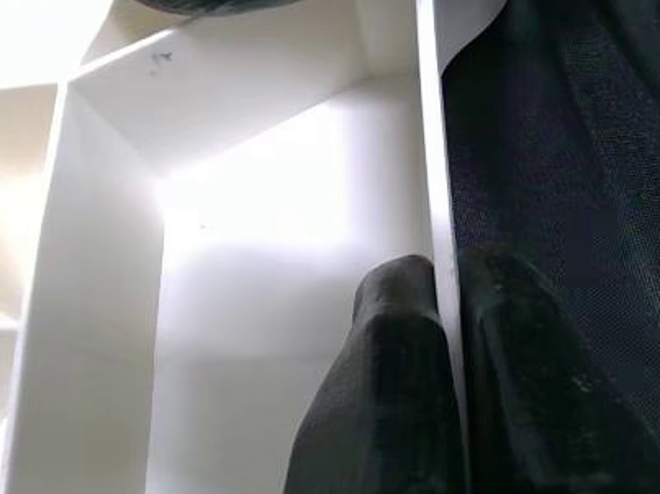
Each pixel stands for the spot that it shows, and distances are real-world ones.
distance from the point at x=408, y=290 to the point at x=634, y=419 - 1.2 in.
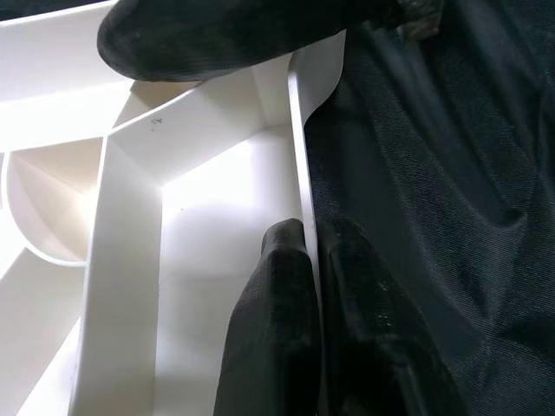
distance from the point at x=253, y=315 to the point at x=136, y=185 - 4.1 in.
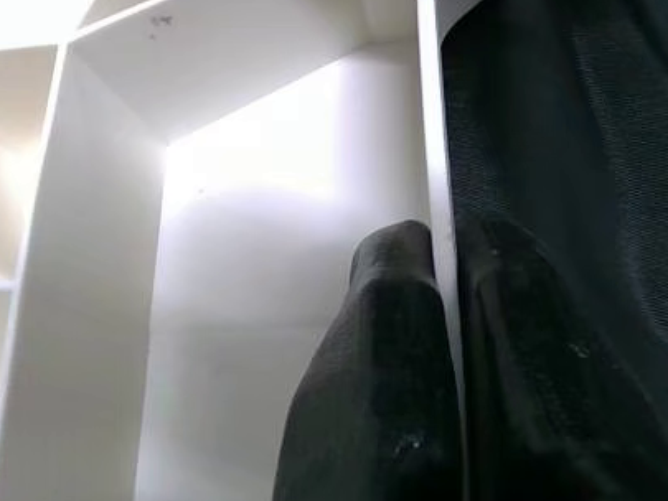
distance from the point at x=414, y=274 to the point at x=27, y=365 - 3.2 in.
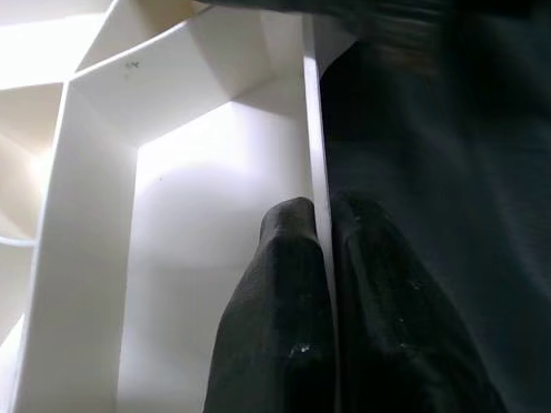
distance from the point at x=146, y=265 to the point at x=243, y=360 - 3.3 in.
